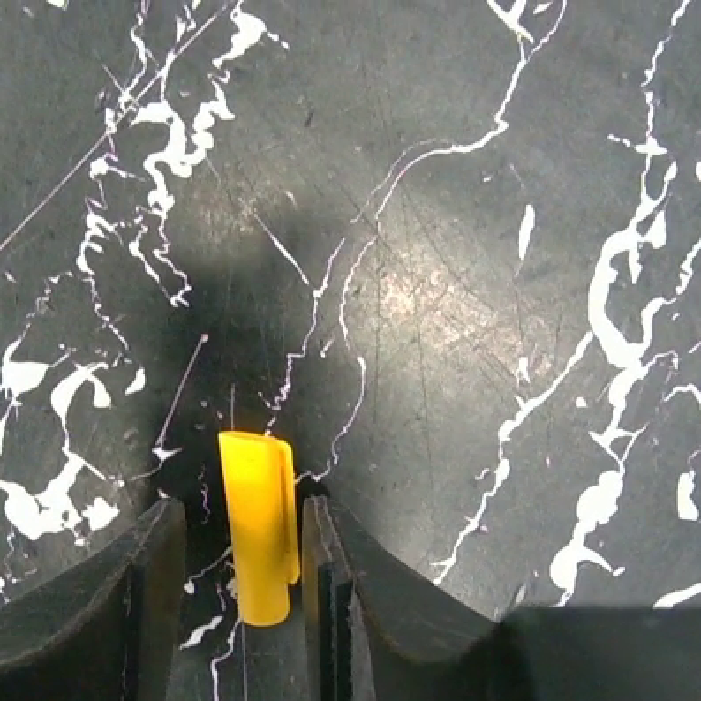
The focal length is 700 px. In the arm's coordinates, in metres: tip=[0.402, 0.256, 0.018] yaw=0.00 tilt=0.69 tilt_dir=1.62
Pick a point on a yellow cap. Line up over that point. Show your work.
Yellow cap: at (256, 463)
Spot straight below the gripper: (242, 508)
Offset right in the image ≈ 0.003 m
Offset up in the image ≈ 0.011 m
Image right, in the arm's axes = (cos(yaw), sin(yaw)) = (cos(0.00), sin(0.00)) = (1.000, 0.000)
Image up, in the arm's axes = (-sin(yaw), cos(yaw)) = (0.000, 1.000)
Move = offset right × image right + offset up × image up = 0.003 × (1.000, 0.000) + 0.011 × (0.000, 1.000) = (0.003, 0.011) m
New position = tip + move = (0.402, 0.256) + (0.003, 0.011) = (0.405, 0.267) m
Distance to move = √(0.003² + 0.011²) = 0.011 m
Lined up before moving (within 0.02 m)? 0.011 < 0.02, so yes
